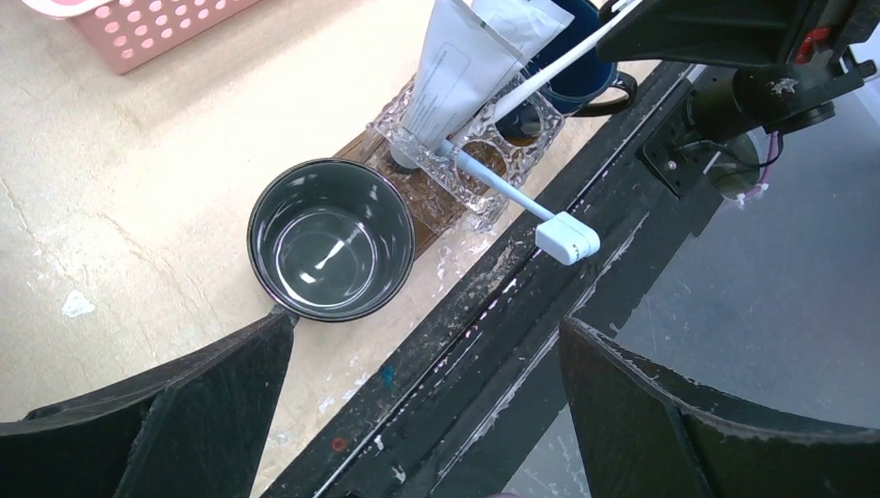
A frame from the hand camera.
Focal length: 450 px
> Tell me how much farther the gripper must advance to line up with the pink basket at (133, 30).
The pink basket at (133, 30): 21.9 cm.
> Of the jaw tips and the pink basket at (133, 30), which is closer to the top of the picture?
The pink basket at (133, 30) is closer to the top edge than the jaw tips.
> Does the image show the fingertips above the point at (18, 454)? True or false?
True.
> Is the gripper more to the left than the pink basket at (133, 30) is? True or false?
false
